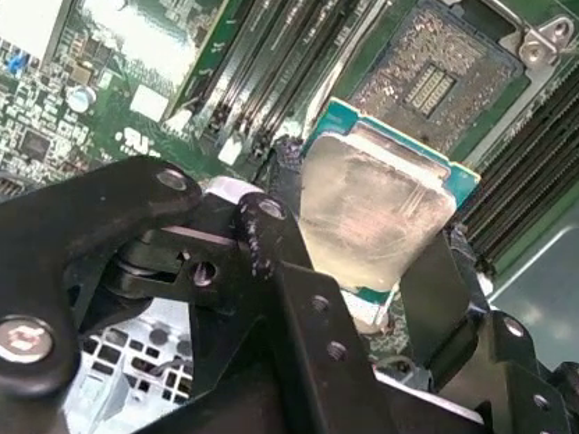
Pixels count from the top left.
[request] Along the viewing direction, how far away is the point at (49, 150)?
[reply] The point at (49, 150) appears at a camera distance of 10.0 inches.
[request] Determine whether the cpu seen at (377, 202) or the point at (575, 299) is closer to the camera.
[reply] Of the cpu seen at (377, 202) and the point at (575, 299), nearest the camera position is the cpu seen at (377, 202).
[request] Find which of the point at (130, 142) and the point at (343, 228) lies farther from the camera.
[reply] Of the point at (130, 142) and the point at (343, 228), the one sitting further away is the point at (130, 142).
